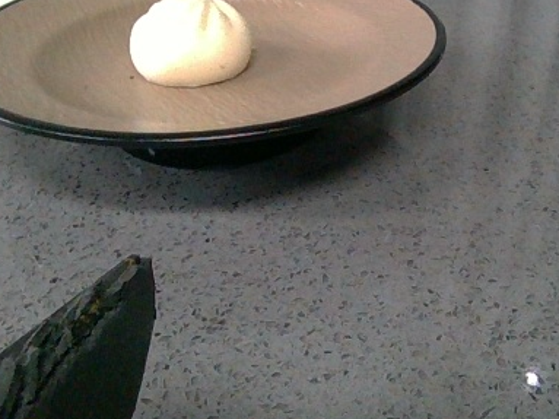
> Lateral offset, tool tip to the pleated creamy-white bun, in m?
left: 0.072
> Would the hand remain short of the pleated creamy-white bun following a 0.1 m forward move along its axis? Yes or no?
Yes
